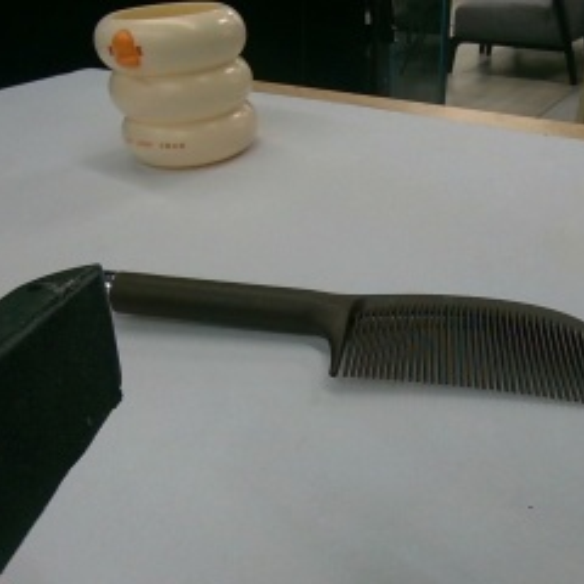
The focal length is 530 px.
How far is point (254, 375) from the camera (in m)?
0.206
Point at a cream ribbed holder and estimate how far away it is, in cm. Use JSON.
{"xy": [171, 45], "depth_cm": 33.6}
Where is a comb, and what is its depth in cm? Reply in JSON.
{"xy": [463, 341], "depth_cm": 20.6}
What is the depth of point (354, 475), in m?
0.166
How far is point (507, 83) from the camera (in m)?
3.205
